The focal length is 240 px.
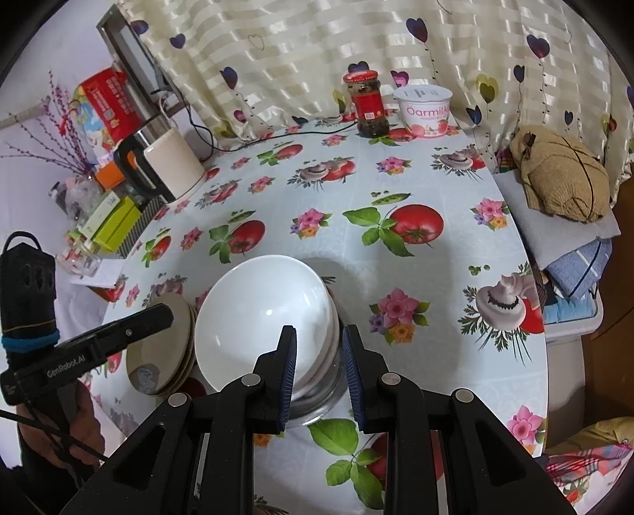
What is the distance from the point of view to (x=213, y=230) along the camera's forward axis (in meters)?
0.407

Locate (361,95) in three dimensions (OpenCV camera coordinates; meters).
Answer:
(0.080, -0.312, 0.350)

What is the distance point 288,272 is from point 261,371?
0.347 ft

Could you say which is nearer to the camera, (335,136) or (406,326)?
(406,326)

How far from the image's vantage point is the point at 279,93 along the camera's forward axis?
0.470m

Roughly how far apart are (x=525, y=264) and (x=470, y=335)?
0.104m

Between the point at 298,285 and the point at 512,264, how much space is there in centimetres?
22.5

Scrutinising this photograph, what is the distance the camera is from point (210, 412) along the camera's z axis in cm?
6.5

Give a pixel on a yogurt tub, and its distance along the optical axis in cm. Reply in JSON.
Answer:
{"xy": [426, 111], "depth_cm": 32.8}

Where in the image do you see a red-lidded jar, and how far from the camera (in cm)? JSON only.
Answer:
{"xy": [367, 105], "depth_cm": 36.6}

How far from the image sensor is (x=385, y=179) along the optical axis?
339 millimetres

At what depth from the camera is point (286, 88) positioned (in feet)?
1.504

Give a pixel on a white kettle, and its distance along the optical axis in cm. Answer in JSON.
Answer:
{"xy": [167, 166], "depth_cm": 47.1}

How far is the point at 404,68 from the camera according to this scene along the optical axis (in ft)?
1.271

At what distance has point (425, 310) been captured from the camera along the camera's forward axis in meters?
0.214

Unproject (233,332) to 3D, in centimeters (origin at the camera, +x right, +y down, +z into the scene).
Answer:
(-6.8, 5.2, 18.9)

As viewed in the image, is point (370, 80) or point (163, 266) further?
point (163, 266)

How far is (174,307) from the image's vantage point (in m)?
0.286

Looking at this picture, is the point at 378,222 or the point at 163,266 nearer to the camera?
the point at 378,222

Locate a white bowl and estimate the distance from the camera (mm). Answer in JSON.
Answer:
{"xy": [262, 313], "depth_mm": 197}

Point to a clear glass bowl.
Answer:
(321,392)

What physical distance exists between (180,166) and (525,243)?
840 millimetres
